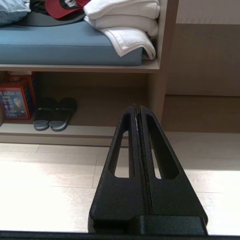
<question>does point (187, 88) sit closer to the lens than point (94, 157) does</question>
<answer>no</answer>
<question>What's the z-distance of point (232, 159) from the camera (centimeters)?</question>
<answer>about 106.2 cm</answer>
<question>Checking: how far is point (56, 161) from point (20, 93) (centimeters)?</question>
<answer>about 38.6 cm</answer>
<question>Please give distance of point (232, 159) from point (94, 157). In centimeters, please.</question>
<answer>about 67.4 cm</answer>
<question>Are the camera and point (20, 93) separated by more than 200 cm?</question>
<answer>no</answer>
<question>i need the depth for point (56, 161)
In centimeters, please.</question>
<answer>about 104.5 cm</answer>
